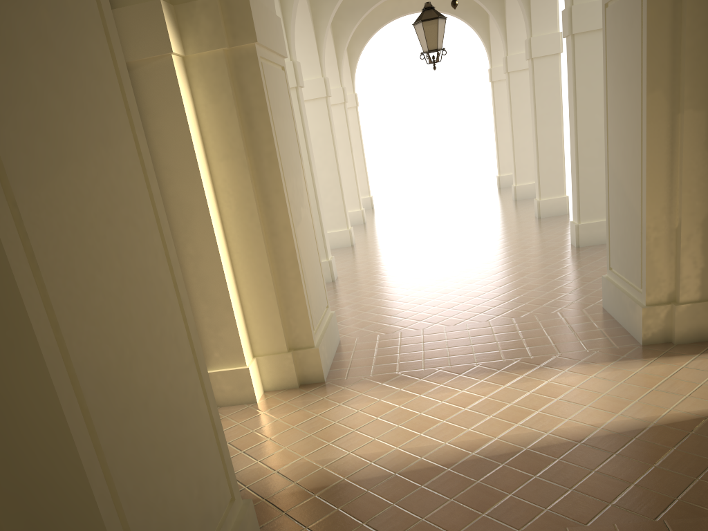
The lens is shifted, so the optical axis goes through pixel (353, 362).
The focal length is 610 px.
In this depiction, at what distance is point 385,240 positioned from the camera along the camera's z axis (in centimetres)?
1542

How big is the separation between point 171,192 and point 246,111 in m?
1.11

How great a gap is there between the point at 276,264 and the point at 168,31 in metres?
2.39

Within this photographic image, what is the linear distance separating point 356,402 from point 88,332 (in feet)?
13.2

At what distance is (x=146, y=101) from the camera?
5769 millimetres

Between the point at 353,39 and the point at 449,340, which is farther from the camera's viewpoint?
the point at 353,39

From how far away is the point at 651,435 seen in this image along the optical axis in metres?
4.81

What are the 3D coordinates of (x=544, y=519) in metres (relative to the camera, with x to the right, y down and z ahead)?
(1.28, 1.06, 4.06)

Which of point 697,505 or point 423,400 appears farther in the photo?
point 423,400

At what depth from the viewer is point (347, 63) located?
2081 centimetres

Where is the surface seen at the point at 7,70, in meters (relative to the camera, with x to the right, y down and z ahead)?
(-1.26, -1.07, 2.21)

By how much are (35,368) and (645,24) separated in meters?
5.93

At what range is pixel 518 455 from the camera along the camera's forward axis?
4.86 meters

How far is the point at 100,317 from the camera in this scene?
2.62m

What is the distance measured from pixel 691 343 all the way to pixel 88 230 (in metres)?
6.00

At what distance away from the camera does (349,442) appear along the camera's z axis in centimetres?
553

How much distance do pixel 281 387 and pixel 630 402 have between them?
12.1 feet

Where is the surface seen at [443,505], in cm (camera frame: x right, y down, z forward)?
(65, 104, 439)

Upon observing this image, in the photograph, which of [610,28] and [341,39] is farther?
[341,39]

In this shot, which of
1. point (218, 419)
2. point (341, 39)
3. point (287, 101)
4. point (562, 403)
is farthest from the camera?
point (341, 39)

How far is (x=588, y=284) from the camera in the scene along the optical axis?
8950mm

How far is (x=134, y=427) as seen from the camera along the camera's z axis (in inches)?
110

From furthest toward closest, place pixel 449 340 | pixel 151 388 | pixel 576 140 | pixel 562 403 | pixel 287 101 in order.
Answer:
pixel 576 140 → pixel 449 340 → pixel 287 101 → pixel 562 403 → pixel 151 388
